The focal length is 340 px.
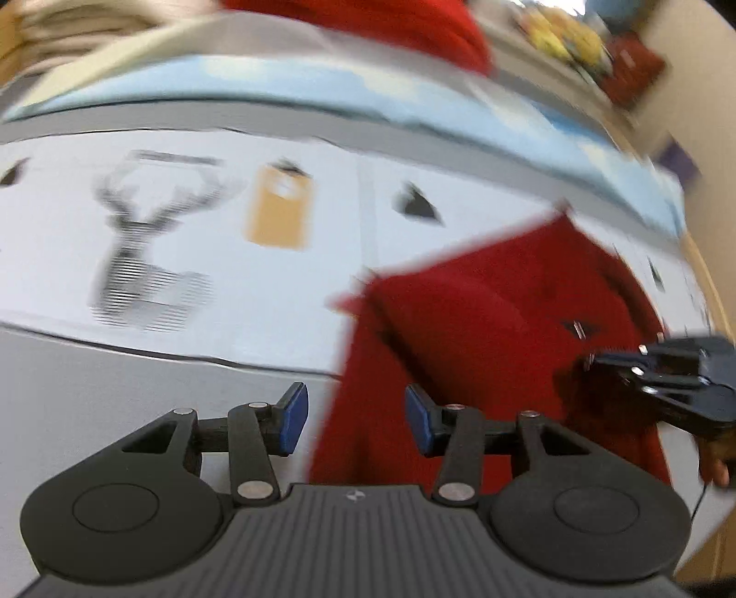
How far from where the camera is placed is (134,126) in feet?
1.356

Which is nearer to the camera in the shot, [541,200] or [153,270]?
[153,270]

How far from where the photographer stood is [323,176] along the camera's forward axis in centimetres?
46.1

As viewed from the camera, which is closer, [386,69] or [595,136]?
[386,69]

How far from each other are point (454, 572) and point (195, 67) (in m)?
0.688

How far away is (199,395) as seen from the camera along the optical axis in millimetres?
283

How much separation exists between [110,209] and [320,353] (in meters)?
0.333

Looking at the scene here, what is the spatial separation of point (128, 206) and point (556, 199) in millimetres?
763

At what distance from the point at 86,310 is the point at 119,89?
1.406 feet

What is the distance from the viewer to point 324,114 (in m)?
0.518

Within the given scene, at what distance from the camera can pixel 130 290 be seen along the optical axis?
1.012 ft

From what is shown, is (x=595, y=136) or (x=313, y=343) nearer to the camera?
(x=313, y=343)

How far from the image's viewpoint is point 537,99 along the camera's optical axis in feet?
3.265

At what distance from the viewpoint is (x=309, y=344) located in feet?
1.106

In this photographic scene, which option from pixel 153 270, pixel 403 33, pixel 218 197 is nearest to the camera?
pixel 153 270

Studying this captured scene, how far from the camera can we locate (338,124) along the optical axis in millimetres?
516

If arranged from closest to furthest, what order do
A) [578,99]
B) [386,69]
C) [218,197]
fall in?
[218,197]
[386,69]
[578,99]

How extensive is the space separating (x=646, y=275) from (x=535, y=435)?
861 millimetres

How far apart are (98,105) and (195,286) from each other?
18.03 inches

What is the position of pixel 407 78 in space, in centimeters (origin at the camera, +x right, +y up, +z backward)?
(9.7, 46.1, -56.4)

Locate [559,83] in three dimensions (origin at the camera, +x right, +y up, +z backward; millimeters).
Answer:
(787, 889, -950)

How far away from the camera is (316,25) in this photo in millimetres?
459

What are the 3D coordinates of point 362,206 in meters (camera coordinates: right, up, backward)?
(0.005, 0.141, -0.451)
